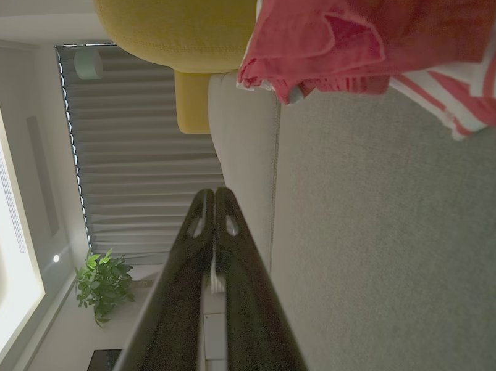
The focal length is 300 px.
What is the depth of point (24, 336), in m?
3.162
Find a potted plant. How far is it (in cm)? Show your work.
Pixel: (102, 276)
Edges: (78, 302), (127, 264)
Span in the image = √((127 - 78)² + (302 - 264)²) = 62 px
Actual span ≈ 71.4 cm
Depth = focal length × actual span / span in the image = 300 × 71.4 / 62 = 345.5 cm
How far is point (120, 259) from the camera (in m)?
3.705
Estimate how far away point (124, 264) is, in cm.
366.9
